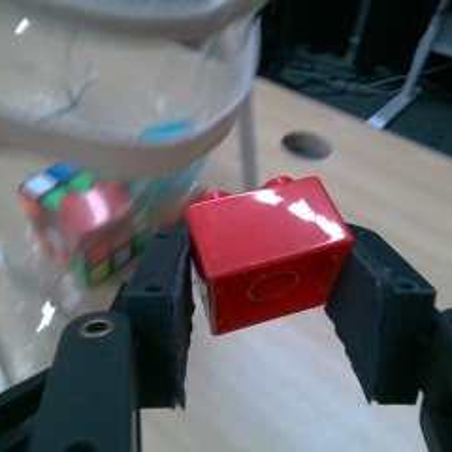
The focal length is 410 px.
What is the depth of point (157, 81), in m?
0.470
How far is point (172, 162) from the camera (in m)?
0.137
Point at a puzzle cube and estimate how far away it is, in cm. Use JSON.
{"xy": [91, 223], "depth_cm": 21.0}
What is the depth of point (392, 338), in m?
0.073
